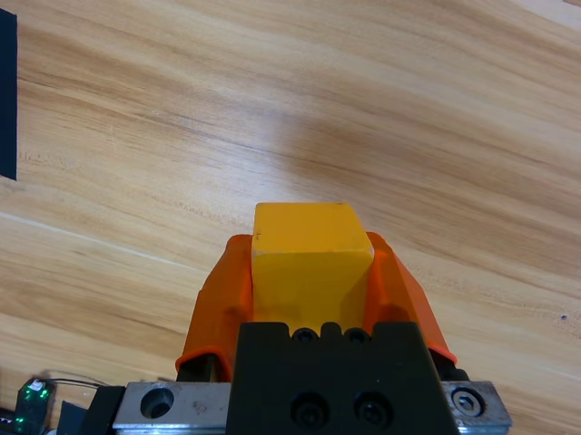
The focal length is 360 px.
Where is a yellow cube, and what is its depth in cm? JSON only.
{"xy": [311, 248], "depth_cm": 11.8}
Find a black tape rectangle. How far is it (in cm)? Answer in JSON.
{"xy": [11, 154], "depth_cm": 23.3}
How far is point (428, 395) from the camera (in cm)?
6.7
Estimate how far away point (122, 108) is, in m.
0.218
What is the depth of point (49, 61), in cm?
21.0
